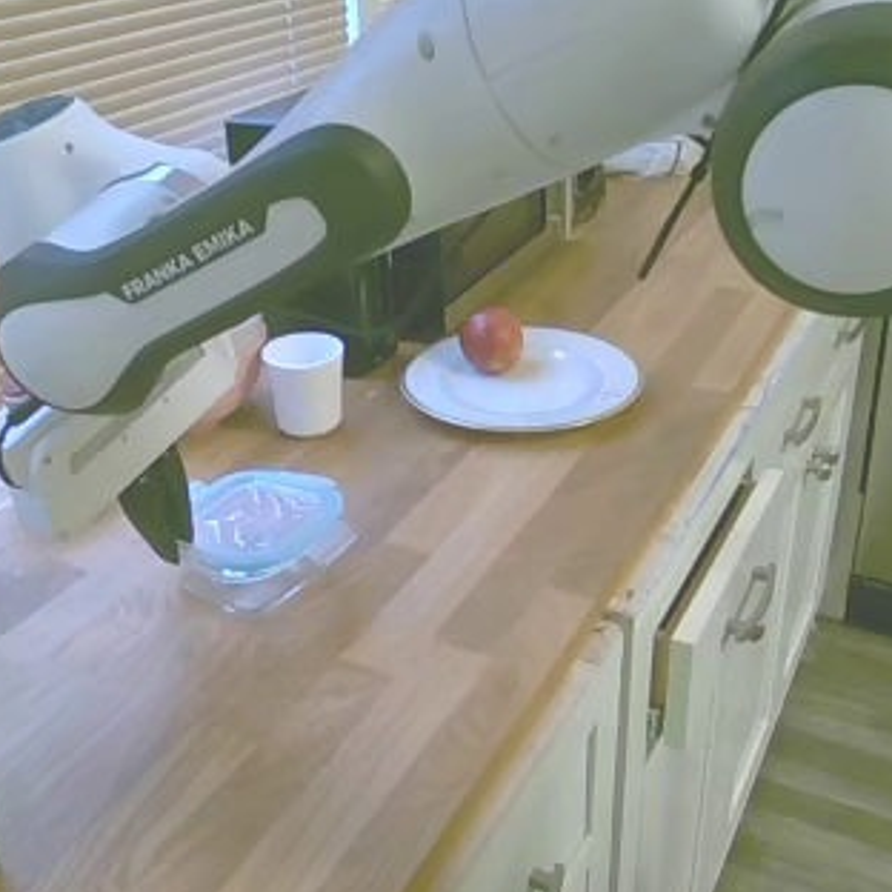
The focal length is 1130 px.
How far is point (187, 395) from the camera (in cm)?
80.5
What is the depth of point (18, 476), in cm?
70.8
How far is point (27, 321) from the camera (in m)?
0.56
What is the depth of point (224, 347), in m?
0.82
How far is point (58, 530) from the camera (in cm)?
72.8
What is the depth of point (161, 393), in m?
0.78
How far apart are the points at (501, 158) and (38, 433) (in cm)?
36.7
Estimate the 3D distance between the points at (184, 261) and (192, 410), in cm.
30.6
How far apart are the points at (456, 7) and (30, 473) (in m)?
0.40
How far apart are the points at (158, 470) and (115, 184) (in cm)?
24.2
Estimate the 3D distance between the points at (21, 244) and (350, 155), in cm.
27.0
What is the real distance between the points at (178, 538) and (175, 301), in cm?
35.3
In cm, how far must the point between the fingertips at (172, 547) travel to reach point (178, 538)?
1.3
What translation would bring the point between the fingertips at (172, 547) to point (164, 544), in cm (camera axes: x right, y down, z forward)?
-0.3, -0.4, -1.8
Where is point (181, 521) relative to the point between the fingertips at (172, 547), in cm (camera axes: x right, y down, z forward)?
0.9, -2.1, -1.6
